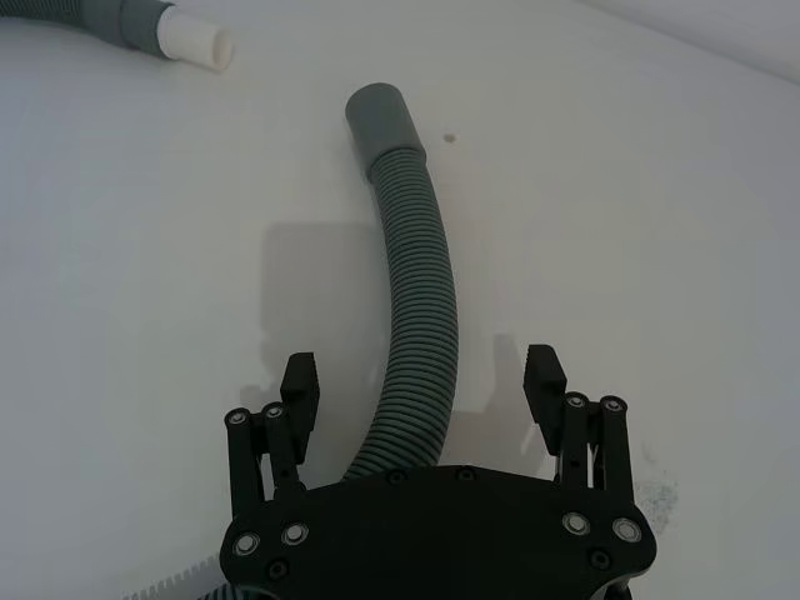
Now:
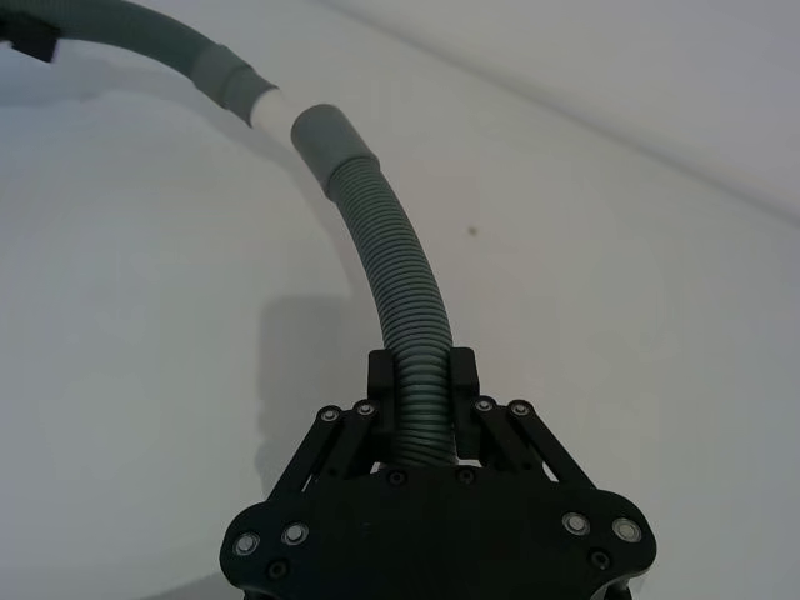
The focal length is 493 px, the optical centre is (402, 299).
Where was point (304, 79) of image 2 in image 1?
out of view
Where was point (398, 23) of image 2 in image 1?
out of view
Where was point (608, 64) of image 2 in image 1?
out of view
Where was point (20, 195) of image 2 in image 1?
out of view
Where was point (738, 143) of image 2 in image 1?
out of view
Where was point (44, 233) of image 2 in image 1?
out of view
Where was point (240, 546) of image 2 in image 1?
on the gripper
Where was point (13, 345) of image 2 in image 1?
out of view
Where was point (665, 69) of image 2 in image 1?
out of view
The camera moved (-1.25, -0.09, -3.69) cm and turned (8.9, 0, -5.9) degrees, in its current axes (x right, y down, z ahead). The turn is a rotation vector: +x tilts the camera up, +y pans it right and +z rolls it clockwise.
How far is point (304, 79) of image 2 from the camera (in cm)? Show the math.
In image 1: out of view, so can't triangulate
Depth by eye: about 32.4 cm
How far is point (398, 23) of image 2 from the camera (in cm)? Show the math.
In image 1: out of view, so can't triangulate
Depth by eye: about 38.8 cm
